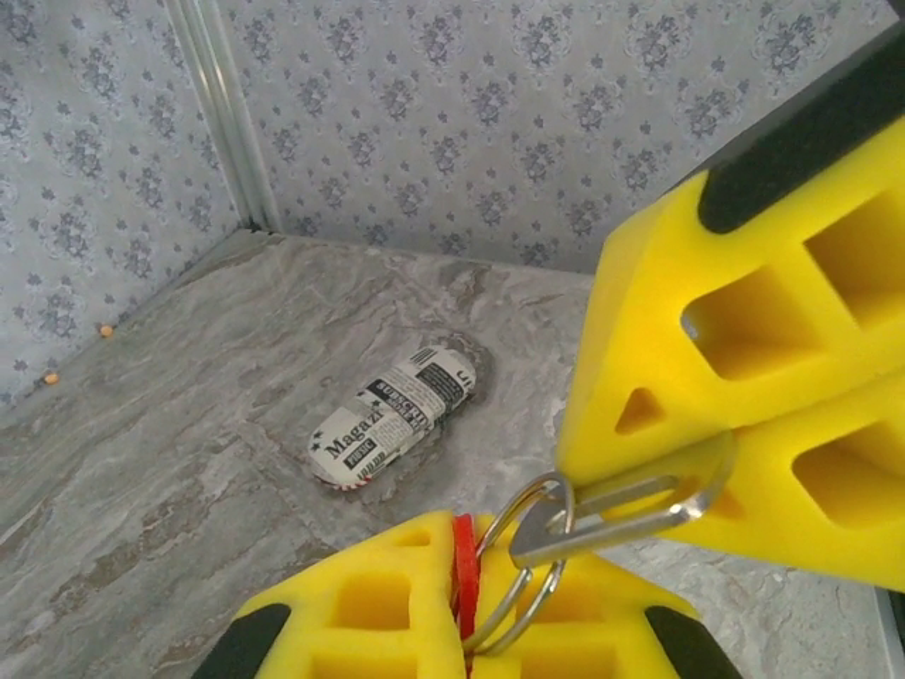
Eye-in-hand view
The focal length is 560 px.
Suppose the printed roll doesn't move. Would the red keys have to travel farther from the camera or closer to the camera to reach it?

farther

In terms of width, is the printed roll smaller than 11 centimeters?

yes

